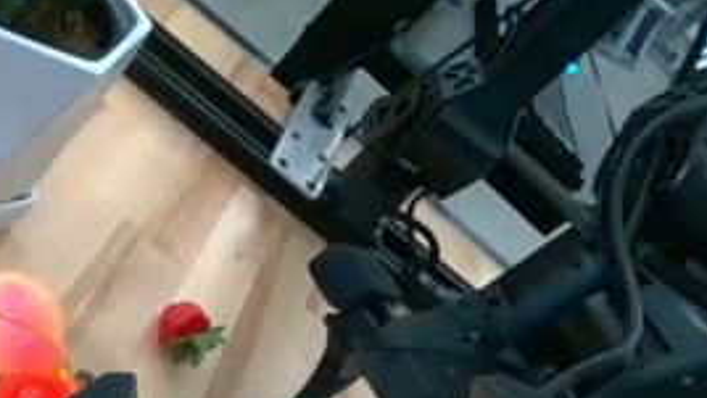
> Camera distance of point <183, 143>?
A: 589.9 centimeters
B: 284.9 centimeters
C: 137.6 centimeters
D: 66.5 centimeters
D
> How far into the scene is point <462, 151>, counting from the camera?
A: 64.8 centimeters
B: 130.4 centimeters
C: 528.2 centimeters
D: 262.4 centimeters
A
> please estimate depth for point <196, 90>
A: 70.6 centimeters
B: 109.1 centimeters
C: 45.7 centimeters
A
